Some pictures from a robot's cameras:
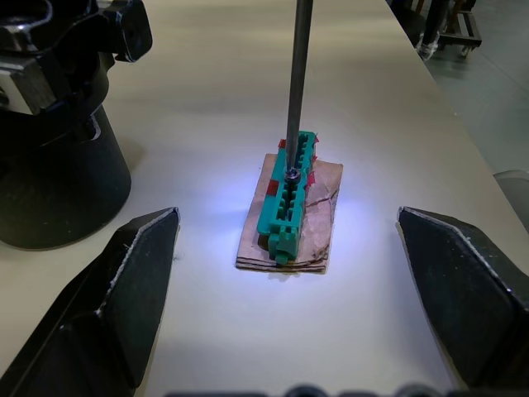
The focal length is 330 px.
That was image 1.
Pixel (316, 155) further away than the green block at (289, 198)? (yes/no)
Yes
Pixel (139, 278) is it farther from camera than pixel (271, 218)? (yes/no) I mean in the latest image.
No
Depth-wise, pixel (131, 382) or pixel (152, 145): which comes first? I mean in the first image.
pixel (131, 382)
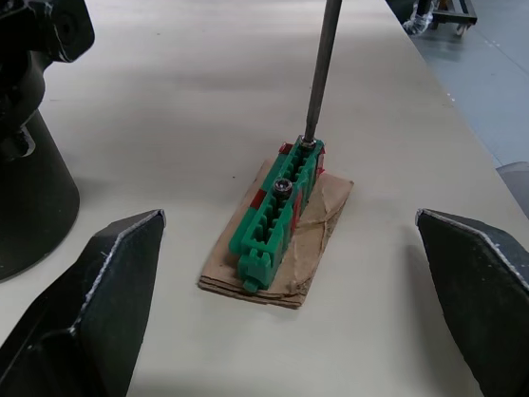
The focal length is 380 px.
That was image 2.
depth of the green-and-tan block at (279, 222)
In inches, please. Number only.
3.7
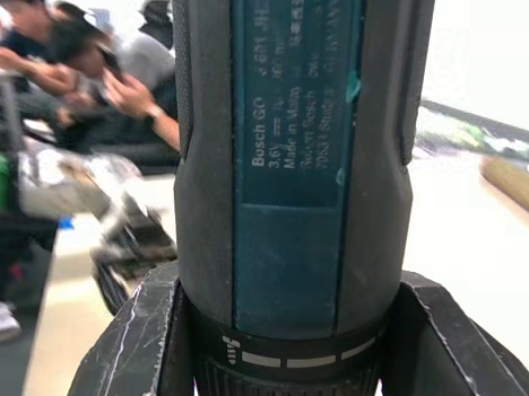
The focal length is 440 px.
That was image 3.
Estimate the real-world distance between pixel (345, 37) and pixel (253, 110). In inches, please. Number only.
0.6
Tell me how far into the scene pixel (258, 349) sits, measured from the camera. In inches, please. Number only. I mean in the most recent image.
2.6
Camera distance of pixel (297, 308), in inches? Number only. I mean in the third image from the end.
3.6
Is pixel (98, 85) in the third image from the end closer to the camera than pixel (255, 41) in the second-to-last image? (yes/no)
Yes
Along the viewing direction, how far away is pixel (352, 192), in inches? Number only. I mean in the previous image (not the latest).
4.8
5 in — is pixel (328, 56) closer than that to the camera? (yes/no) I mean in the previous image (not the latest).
Yes
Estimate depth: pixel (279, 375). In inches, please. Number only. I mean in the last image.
2.7
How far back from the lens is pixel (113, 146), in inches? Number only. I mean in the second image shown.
5.3
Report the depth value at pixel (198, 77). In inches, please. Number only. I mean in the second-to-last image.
6.7
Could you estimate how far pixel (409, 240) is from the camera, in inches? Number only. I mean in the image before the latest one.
4.3
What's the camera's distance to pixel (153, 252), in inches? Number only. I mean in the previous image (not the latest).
3.6
